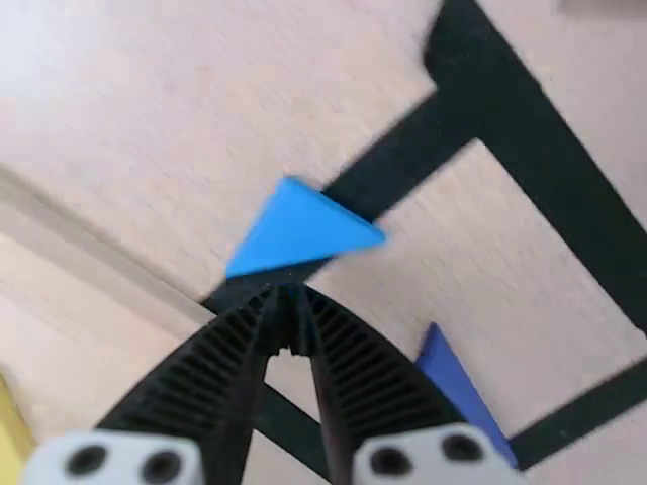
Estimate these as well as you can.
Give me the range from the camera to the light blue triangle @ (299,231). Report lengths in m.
Its depth is about 0.133 meters.
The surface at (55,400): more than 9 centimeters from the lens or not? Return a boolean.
true
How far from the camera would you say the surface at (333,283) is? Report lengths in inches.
Looks like 5.6 inches.
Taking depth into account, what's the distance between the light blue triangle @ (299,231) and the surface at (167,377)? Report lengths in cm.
I get 5.6 centimeters.
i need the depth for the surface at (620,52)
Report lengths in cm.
I'd estimate 11.7 centimeters.
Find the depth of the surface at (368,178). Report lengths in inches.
Maybe 5.1 inches.
